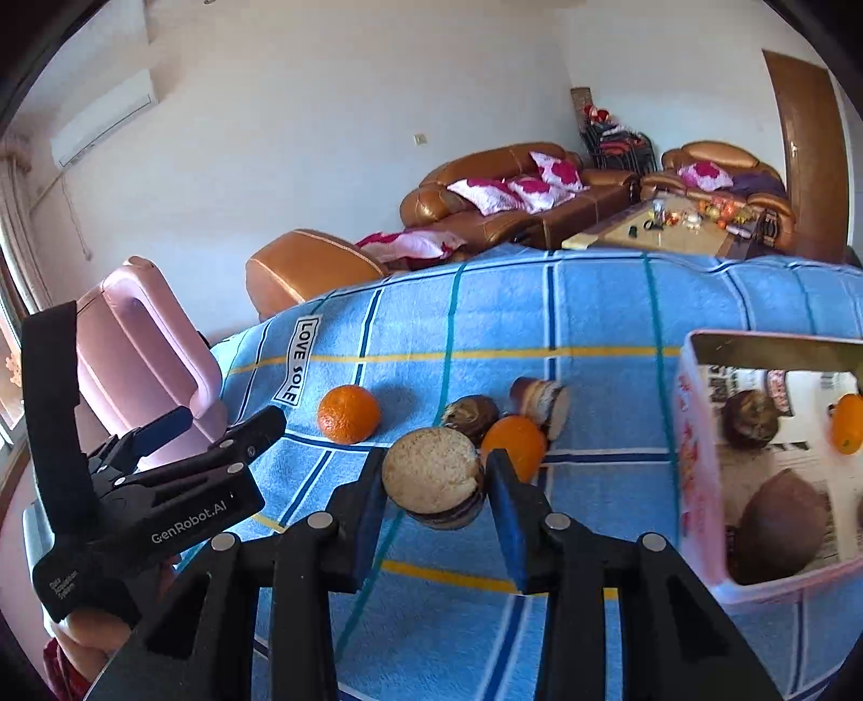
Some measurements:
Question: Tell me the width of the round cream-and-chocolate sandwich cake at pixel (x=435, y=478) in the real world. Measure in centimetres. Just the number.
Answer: 3.3

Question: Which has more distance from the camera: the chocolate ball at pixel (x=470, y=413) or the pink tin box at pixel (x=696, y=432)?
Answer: chocolate ball

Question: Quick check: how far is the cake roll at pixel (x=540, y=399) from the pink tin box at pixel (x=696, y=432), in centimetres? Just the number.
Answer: 9.0

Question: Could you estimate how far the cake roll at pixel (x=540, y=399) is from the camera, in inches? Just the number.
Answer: 7.1

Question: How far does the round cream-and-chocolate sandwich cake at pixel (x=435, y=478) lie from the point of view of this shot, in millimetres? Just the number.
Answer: 101

